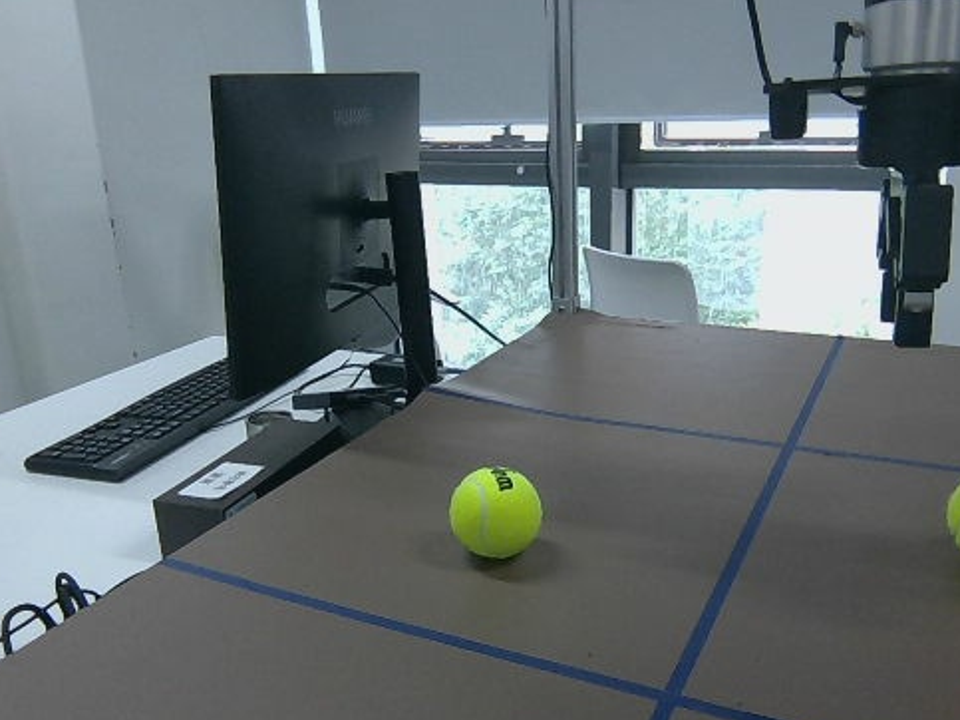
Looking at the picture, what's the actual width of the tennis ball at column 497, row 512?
67 mm
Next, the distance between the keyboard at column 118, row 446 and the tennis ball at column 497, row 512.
676 mm
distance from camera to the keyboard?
1147 mm
